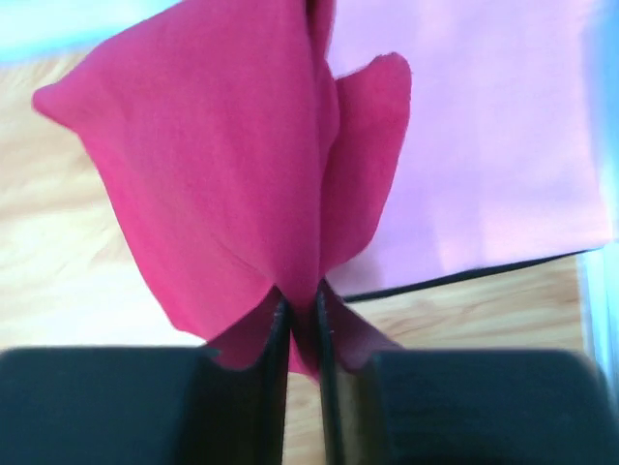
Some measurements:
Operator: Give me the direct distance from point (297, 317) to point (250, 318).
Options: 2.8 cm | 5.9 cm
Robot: 2.8 cm
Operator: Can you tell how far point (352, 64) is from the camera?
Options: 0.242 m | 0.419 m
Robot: 0.242 m
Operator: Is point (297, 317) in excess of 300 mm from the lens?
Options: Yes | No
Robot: No
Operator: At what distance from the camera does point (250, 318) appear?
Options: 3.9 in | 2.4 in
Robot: 3.9 in
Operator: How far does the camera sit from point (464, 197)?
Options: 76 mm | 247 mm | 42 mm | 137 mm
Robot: 247 mm
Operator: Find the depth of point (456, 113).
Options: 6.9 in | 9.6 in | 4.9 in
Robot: 9.6 in
